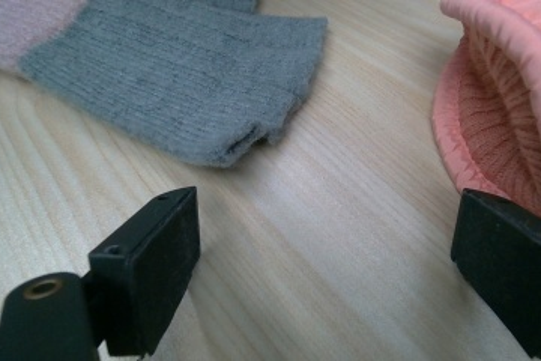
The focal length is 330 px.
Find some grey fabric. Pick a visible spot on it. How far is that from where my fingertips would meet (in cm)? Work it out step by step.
Where the fingertips would meet: at (319, 199), depth ≈ 11.2 cm
Grey fabric: at (191, 72), depth ≈ 13.1 cm
Ahead = object depth − fingertip depth = 13.1 − 11.2 = 1.9 cm
Right of the fingertips ≈ -5.0 cm
Down from the fingertips ≈ -5.0 cm
Distance = √(ahead² + right² + down²) = √(1.9² + (-5.0)² + (-5.0)²) = 7.3 cm
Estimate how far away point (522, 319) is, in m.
0.063
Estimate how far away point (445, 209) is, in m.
0.109
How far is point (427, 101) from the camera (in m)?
0.132
